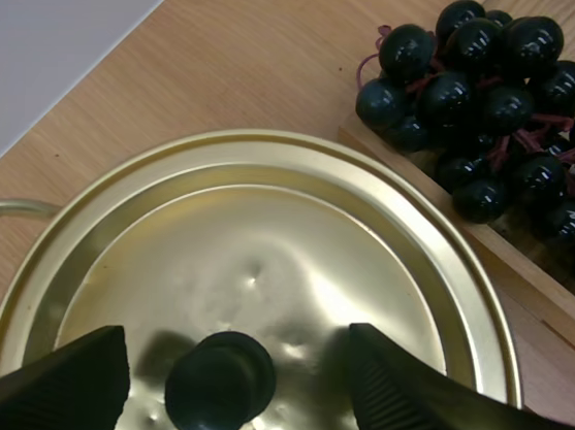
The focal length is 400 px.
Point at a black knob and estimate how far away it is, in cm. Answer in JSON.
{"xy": [218, 386], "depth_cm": 9.9}
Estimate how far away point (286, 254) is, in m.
0.134
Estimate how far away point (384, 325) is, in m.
0.125
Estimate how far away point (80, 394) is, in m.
0.094
